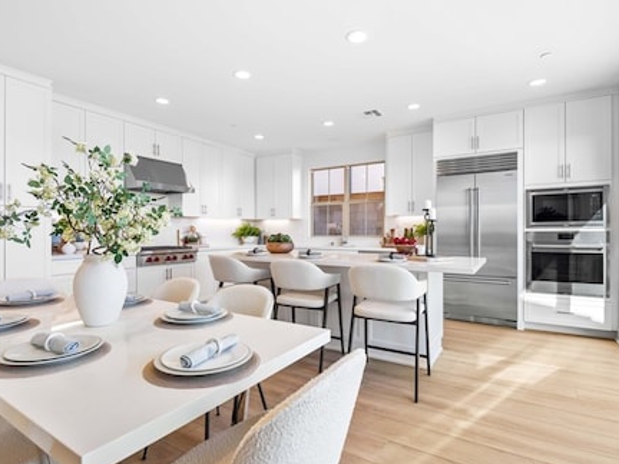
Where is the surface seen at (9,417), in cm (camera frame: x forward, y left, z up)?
(78, 67, -41)

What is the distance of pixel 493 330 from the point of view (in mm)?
3888

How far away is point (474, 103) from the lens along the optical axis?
3891mm

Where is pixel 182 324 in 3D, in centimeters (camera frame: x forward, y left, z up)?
(144, 52, -38)

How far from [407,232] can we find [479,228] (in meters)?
1.10

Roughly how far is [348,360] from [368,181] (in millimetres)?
5176

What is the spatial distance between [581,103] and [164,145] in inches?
191

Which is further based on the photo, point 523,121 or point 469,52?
point 523,121

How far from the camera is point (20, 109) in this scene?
3.07 metres

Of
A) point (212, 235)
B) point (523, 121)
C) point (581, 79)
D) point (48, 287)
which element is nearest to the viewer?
point (48, 287)

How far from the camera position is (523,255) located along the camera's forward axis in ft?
12.8

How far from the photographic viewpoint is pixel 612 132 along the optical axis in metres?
3.54

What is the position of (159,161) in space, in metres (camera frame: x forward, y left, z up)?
(4.61, 1.97, 0.93)

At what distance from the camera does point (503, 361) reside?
298 cm

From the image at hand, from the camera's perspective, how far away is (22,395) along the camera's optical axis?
32.5 inches

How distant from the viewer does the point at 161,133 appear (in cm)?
469

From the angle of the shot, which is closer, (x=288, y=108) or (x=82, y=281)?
(x=82, y=281)

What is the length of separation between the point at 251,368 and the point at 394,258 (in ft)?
6.58

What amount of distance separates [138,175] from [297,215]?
2.69 meters

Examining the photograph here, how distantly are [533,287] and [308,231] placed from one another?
137 inches

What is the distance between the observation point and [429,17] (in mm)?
2305

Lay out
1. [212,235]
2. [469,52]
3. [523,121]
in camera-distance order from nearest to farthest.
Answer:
[469,52]
[523,121]
[212,235]

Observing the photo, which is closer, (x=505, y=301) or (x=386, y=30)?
(x=386, y=30)
